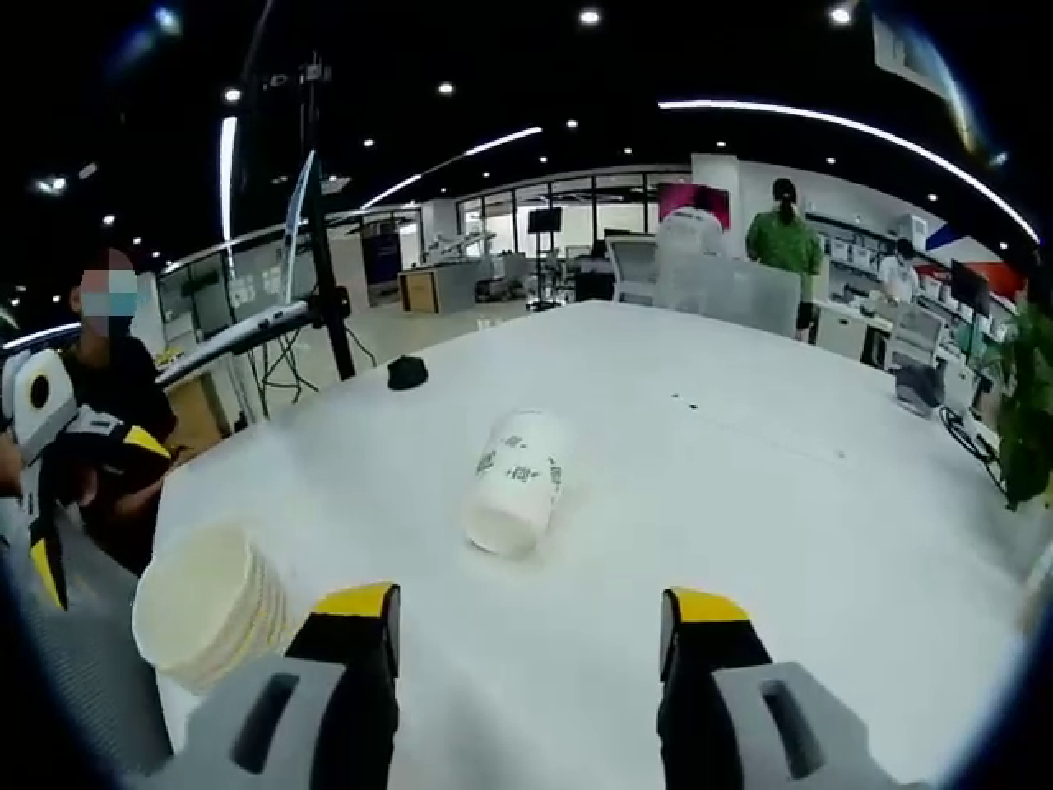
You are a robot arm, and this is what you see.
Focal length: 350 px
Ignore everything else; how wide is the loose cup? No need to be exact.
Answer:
~6 centimeters.
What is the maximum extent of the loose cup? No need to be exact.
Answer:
~10 centimeters.
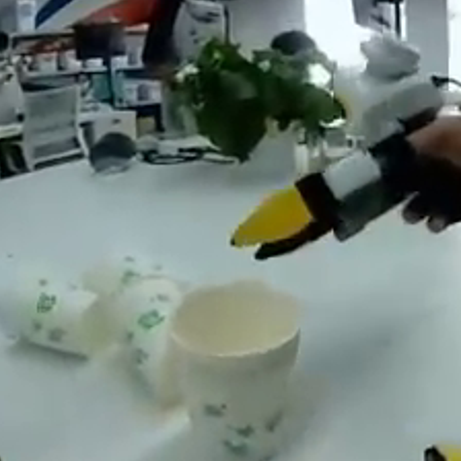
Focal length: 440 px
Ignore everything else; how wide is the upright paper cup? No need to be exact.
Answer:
~6 centimeters.
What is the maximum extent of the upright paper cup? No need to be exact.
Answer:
~9 centimeters.
